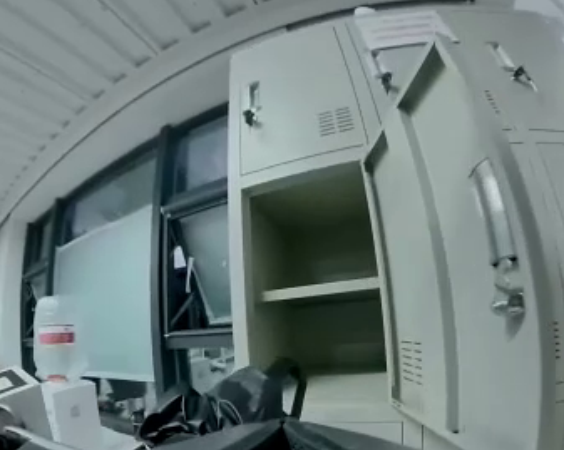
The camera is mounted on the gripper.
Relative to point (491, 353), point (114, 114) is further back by 159.9 cm.
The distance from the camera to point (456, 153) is 23.3 cm.
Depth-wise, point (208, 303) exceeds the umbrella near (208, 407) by 119.4 cm.
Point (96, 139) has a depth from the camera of 189.1 cm.
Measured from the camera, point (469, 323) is 19.5 cm away.
